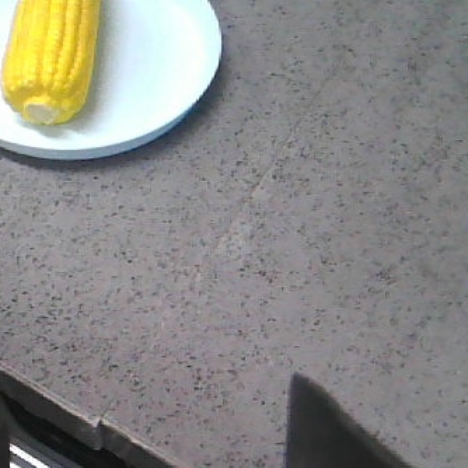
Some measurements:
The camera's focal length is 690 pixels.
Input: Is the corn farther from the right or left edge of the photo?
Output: Right.
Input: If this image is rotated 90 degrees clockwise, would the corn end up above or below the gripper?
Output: Above.
